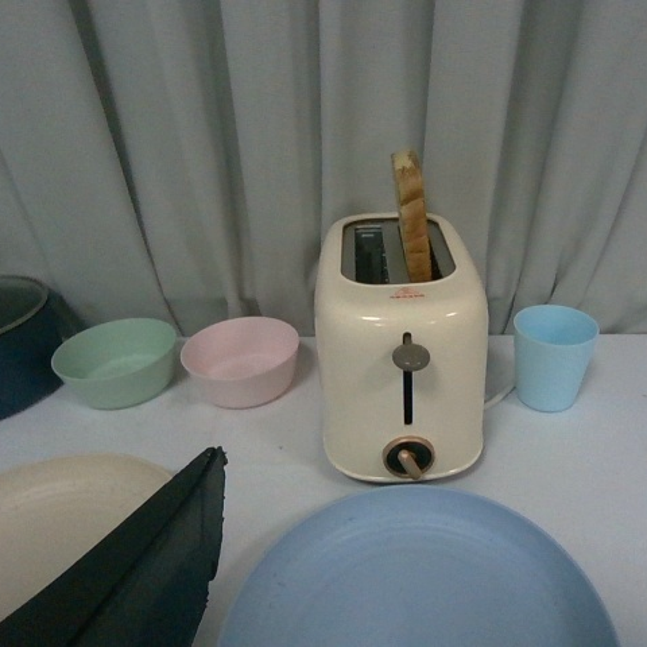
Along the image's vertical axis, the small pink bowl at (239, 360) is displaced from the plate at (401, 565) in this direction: up.
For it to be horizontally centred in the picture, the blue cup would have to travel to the left.
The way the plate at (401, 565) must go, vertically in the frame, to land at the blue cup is up.
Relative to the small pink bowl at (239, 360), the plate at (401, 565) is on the right in the image.
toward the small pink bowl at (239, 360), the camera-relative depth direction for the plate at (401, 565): farther
